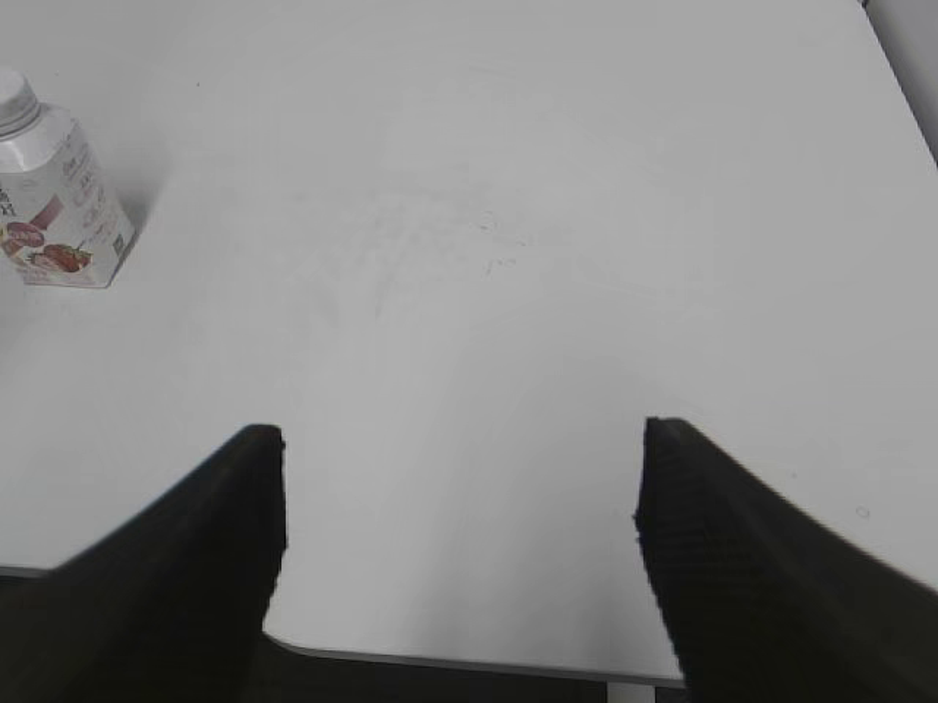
- Looking at the image, is the bottle to the left or to the right of the gripper's fingertips?
- Left
- From the gripper, is the cap at (x=18, y=98) toward the left or right edge of the image?
- Left
- Judging by the image, which way, down or up, should the cap at (x=18, y=98) go to reach the bottle?
- Down
- Is 20 in forward too far, in the sense that the gripper's fingertips would go past the bottle? (Y/N)
- Y
